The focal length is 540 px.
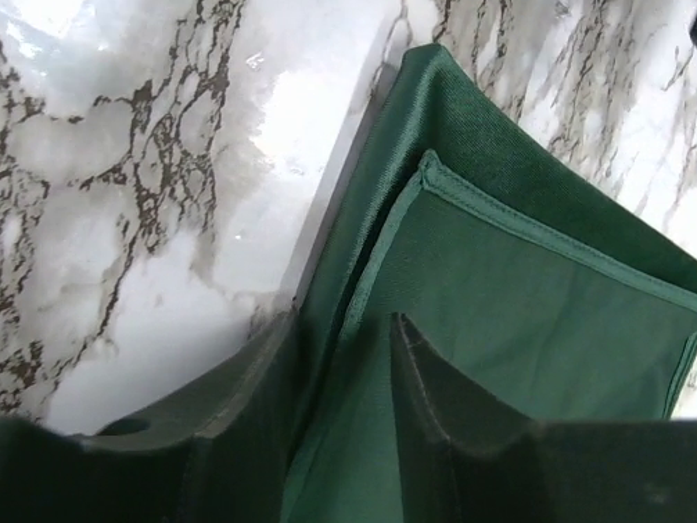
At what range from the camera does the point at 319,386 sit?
0.513 ft

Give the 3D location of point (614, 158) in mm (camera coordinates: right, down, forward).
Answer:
(112, -43, 223)

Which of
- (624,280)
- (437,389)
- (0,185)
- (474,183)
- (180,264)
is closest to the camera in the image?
(437,389)

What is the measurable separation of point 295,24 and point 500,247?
0.324ft

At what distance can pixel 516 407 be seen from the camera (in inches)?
8.51

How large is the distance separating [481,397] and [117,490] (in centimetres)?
5.8

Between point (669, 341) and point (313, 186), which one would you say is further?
point (669, 341)

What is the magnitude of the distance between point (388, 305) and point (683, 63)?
0.612 ft

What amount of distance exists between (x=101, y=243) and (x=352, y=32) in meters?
0.086

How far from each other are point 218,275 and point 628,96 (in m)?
0.184

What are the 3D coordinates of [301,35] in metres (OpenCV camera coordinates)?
(-0.012, -0.059, 0.142)

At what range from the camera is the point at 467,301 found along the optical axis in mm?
186

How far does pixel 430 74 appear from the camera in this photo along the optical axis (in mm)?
147

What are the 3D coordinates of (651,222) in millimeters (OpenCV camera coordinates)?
(142, -18, 247)

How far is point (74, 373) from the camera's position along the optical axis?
130 mm

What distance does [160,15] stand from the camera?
0.407ft

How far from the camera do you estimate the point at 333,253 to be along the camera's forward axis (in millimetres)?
153

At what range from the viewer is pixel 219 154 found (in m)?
0.137

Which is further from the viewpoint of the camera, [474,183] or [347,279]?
[474,183]

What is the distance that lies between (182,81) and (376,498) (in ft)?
0.466

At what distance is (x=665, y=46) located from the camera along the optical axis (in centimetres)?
22.7

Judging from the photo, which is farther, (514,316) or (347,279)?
(514,316)

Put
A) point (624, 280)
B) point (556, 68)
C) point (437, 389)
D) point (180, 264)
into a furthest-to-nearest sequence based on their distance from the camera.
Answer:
point (624, 280) → point (556, 68) → point (180, 264) → point (437, 389)
